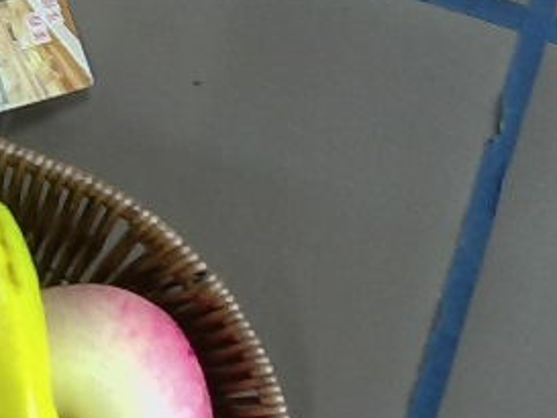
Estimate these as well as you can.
- How much distance separates the camera from the spot at pixel (335, 315)?
A. 630 mm
B. 1169 mm
C. 339 mm
- C. 339 mm
- How much distance separates the camera from the spot at pixel (76, 68)?
A. 331 mm
B. 130 mm
C. 528 mm
D. 208 mm
- A. 331 mm
- How much distance separates the camera from the spot at pixel (286, 209)?
A. 2215 mm
B. 1185 mm
C. 634 mm
D. 339 mm
- D. 339 mm
- How much distance separates the camera from the spot at pixel (13, 1)?
A. 333 mm
B. 160 mm
C. 1438 mm
D. 692 mm
- A. 333 mm
- How much distance separates the camera from the spot at pixel (423, 131)?
A. 344 mm
B. 81 mm
C. 167 mm
D. 709 mm
- A. 344 mm
